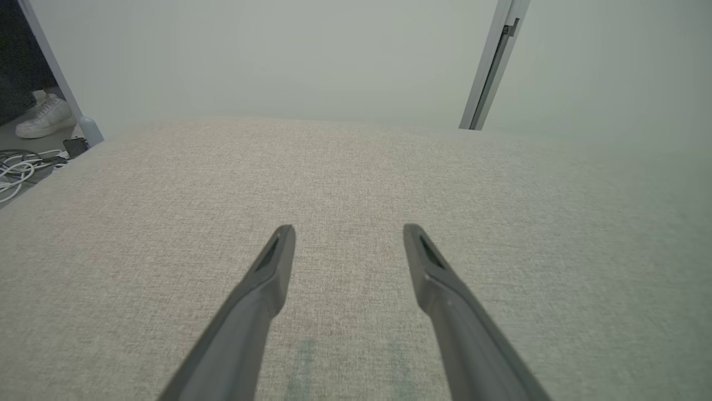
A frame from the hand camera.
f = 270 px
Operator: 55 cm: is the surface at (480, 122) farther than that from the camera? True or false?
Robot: True
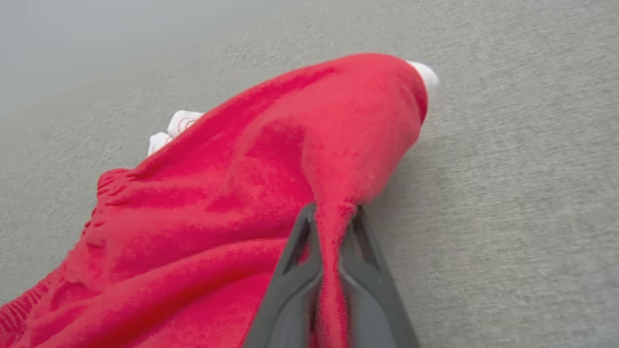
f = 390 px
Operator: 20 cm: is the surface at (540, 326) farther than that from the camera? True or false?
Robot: False
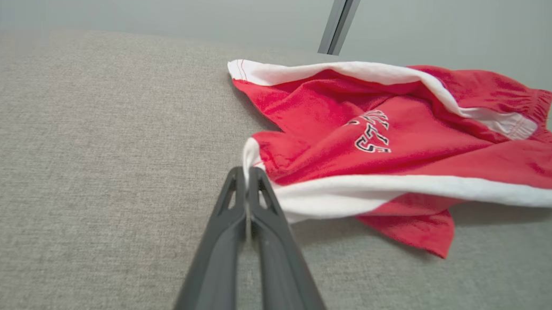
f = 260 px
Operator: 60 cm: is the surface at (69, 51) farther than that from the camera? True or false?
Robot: False
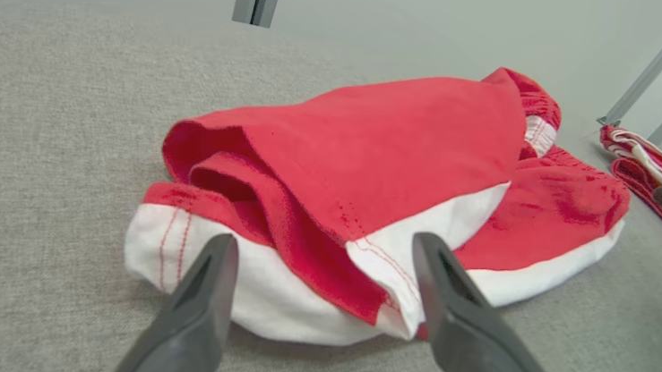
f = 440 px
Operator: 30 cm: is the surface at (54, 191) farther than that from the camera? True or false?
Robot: False
